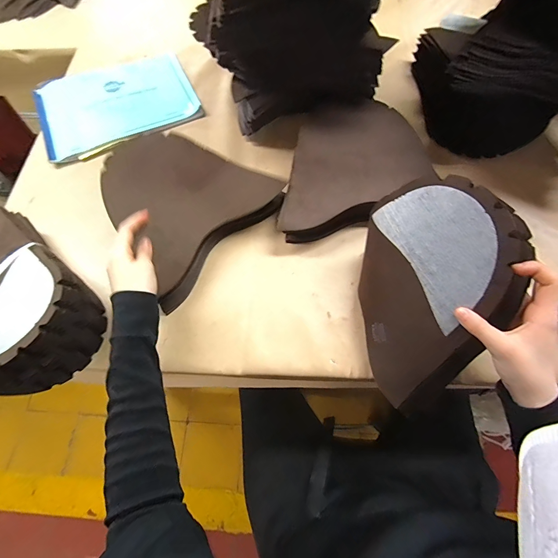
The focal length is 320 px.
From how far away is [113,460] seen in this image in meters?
0.338

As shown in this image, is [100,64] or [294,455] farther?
[100,64]

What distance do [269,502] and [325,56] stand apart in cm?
71.7

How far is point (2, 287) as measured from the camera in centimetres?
41.8

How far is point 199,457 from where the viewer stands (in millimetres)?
1058

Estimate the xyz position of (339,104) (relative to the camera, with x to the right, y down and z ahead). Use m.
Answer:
(0.101, -0.294, 0.538)

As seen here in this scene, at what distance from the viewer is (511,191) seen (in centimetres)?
53.2

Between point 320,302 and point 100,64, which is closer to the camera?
point 320,302

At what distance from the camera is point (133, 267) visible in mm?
398

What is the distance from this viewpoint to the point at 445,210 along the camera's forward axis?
1.092 feet

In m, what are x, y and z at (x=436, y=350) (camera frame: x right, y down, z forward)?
(0.180, 0.082, 0.365)

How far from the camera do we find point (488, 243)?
1.041 ft

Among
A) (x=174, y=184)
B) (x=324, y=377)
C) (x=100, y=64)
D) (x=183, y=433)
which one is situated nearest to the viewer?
(x=324, y=377)

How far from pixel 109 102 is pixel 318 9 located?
43.5 cm

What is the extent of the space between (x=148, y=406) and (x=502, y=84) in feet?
2.125

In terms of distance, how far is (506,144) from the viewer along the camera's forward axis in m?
0.559

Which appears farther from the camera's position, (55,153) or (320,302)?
(55,153)

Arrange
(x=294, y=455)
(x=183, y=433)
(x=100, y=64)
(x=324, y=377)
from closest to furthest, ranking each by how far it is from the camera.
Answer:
(x=324, y=377), (x=294, y=455), (x=100, y=64), (x=183, y=433)

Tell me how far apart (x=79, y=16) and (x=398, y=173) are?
86.9 cm

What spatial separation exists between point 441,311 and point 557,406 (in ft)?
0.470

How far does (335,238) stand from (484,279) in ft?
0.752

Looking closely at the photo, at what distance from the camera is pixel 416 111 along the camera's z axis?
24.35 inches

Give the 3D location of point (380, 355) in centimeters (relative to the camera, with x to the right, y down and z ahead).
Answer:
(12.9, 9.7, 40.4)
